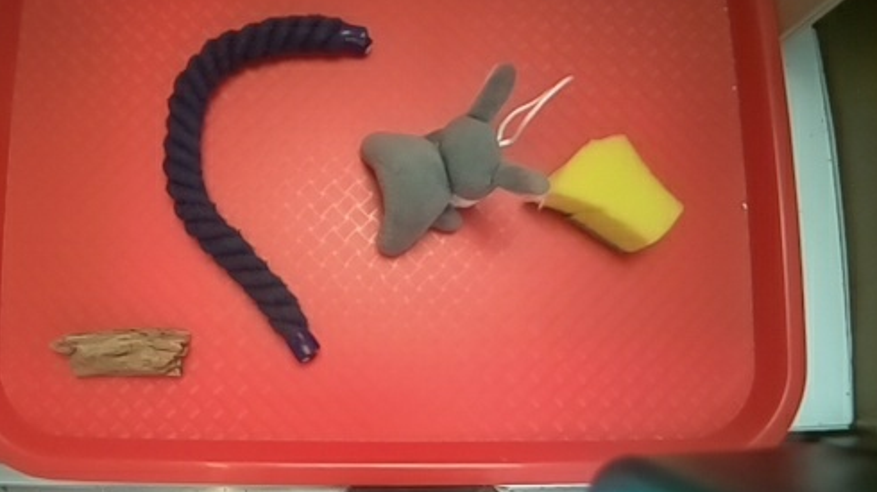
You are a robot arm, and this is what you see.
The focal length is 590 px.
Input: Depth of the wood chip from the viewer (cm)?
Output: 26.4 cm.
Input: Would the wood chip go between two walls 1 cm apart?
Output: No.
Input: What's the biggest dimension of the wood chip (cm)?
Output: 6.1 cm.
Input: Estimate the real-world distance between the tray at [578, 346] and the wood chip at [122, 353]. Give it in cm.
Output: 21.2 cm.
